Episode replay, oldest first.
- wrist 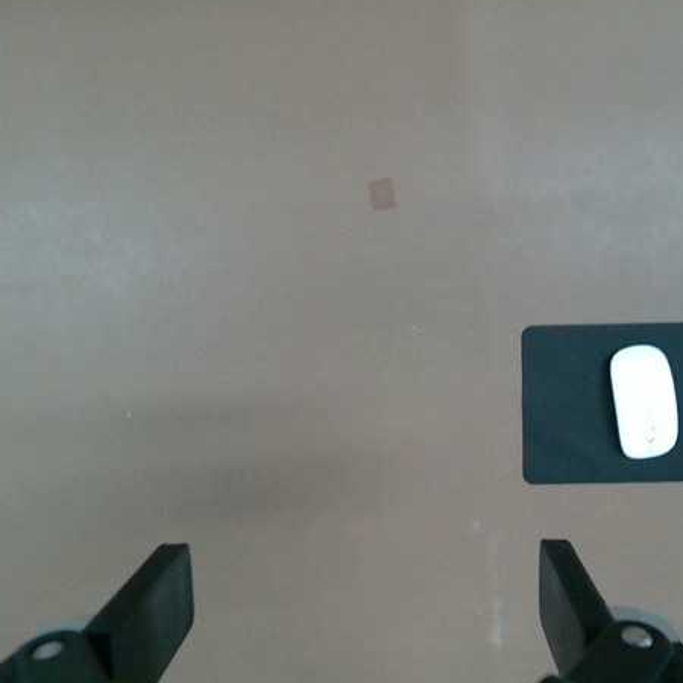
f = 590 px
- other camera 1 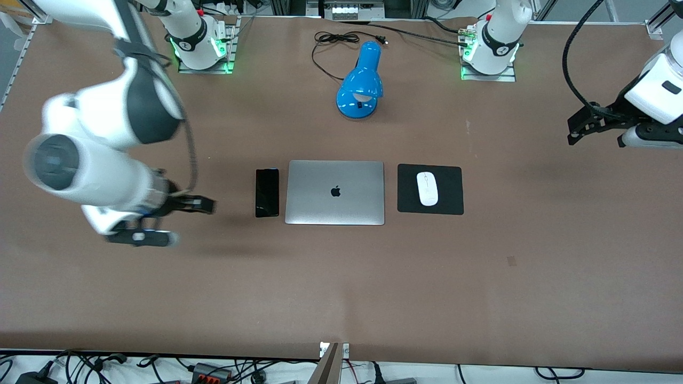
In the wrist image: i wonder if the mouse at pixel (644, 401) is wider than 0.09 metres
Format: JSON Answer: {"result": false}
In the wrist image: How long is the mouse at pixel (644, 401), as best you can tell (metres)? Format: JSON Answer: {"result_m": 0.111}
